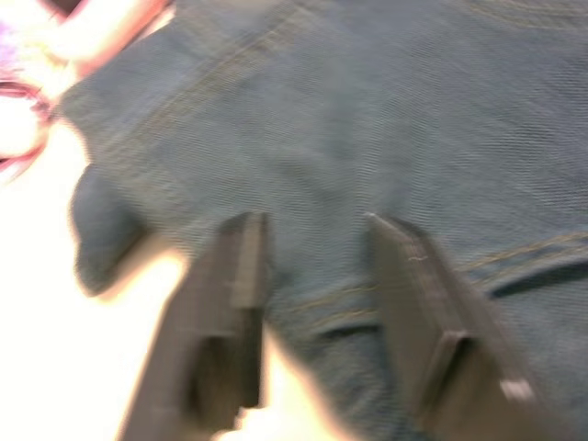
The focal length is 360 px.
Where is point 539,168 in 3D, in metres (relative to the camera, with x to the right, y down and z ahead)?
(0.065, -0.013, 0.094)

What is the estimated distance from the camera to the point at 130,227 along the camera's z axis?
0.150 meters

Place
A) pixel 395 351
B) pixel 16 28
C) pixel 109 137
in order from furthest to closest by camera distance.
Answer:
1. pixel 16 28
2. pixel 109 137
3. pixel 395 351

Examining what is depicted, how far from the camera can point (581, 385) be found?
0.247 feet

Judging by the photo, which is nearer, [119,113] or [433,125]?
[433,125]

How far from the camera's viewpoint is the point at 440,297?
6.4 centimetres

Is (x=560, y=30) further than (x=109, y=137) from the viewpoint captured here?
No

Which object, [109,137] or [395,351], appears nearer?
[395,351]

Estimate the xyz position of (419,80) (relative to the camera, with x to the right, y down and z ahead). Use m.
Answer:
(0.042, -0.046, 0.118)

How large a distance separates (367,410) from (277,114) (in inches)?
3.81

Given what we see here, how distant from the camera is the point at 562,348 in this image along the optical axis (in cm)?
7.8

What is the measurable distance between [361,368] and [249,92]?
0.104 meters

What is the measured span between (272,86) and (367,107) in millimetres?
39

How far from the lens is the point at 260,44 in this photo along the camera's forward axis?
145mm

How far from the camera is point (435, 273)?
0.068 metres

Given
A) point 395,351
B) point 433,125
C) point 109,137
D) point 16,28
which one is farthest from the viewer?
point 16,28

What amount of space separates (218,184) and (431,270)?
0.260 feet

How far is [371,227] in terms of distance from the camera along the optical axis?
0.315 feet

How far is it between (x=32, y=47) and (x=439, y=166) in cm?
35.1

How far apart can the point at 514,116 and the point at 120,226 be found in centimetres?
14.6

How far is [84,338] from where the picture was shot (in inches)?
6.81

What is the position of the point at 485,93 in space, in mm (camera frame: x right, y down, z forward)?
(59, -39, 110)

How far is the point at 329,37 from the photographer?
0.452ft
